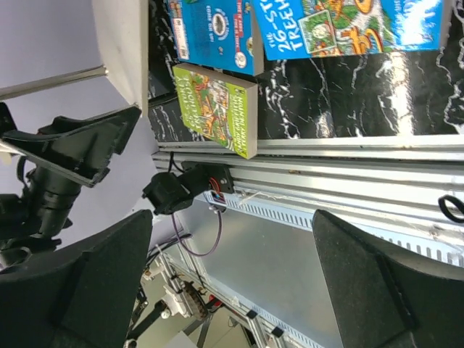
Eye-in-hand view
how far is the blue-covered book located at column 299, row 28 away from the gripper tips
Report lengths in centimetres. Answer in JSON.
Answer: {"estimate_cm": 26.6}
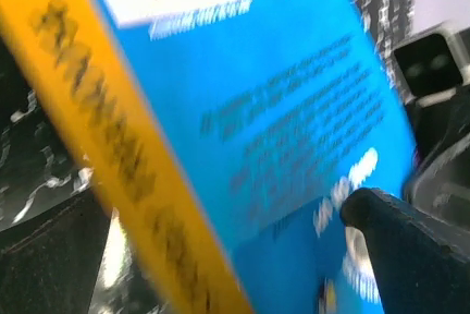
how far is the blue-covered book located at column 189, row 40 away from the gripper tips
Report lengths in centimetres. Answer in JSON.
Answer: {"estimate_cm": 6.2}
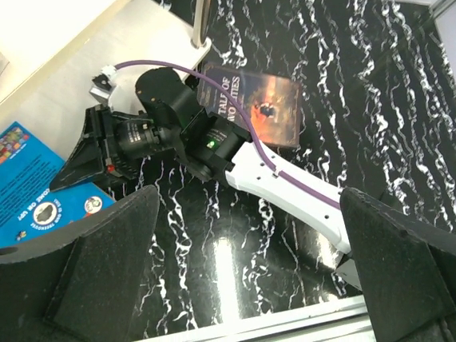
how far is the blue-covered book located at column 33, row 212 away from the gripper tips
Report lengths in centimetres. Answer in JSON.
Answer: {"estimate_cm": 38.8}
